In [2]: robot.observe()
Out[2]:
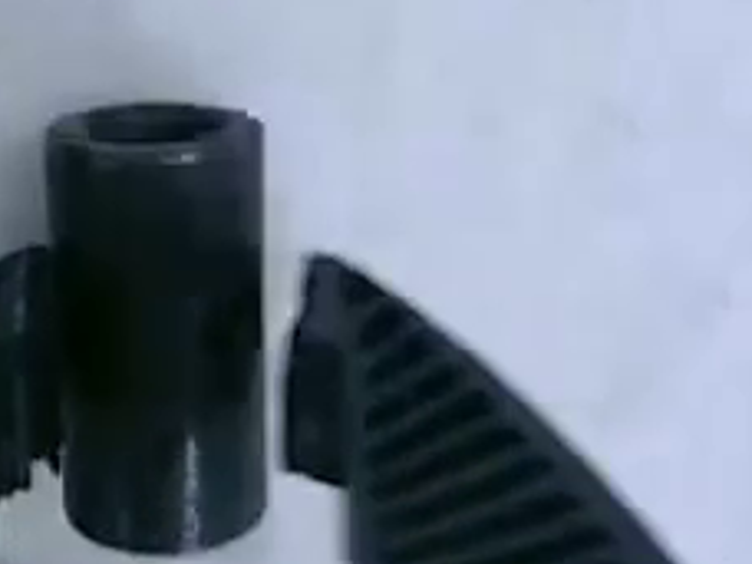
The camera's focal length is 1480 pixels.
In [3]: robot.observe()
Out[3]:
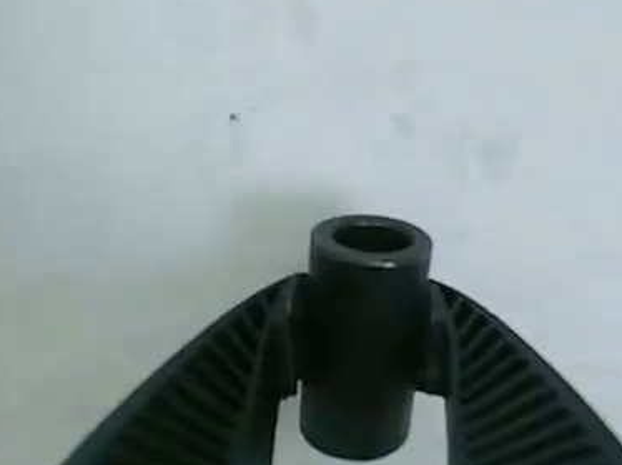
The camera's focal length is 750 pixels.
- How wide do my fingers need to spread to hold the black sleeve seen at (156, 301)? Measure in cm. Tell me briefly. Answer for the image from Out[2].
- 1.7 cm, roughly.
